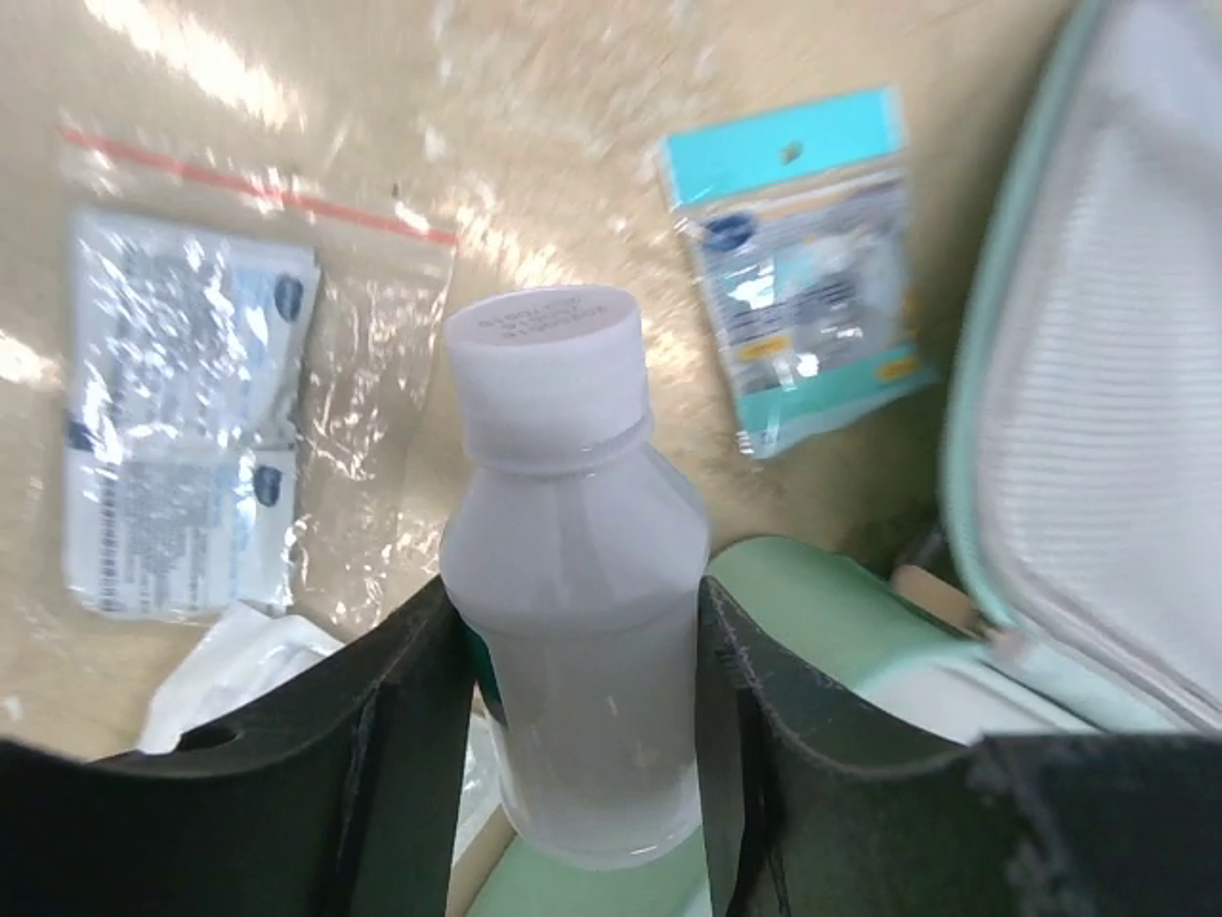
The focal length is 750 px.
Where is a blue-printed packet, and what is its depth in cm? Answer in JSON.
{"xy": [787, 195], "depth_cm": 22.2}
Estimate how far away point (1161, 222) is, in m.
0.224
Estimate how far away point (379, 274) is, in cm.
19.5
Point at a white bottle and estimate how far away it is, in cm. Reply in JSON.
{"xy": [575, 549], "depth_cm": 10.9}
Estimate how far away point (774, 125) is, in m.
0.219
